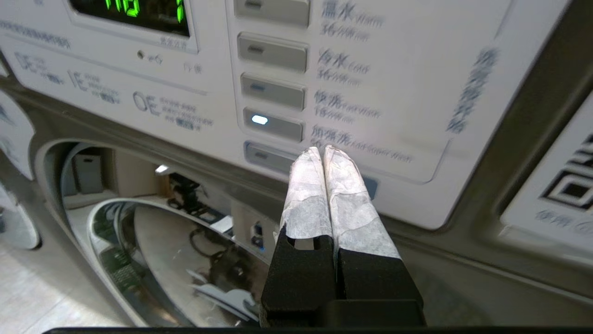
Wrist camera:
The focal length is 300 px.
Guess how far the lit button @ (273, 122) is from the lens. Answer in millimetres. Roughly is fine.
Answer: 160
How far is the spot at pixel (567, 70) from me, looking through this camera in millimetres? Roughly is fine.
Answer: 101
What's the depth to the spot at pixel (141, 127) in millimetres? Roughly is fine.
Answer: 210
What is the depth value of the spot at pixel (356, 163) in millimetres? Roughly is fine.
Answer: 154
Which is closer to the camera if you compare the spot at pixel (475, 49) and the spot at pixel (250, 90)?
Answer: spot at pixel (475, 49)
How far does the spot at pixel (33, 77) lie from the point of view of this shot in millimetres? Roughly is fine.
Answer: 231
In this picture, how far from the camera is the spot at pixel (382, 129) in millimetres? Roughly is fine.
Answer: 138
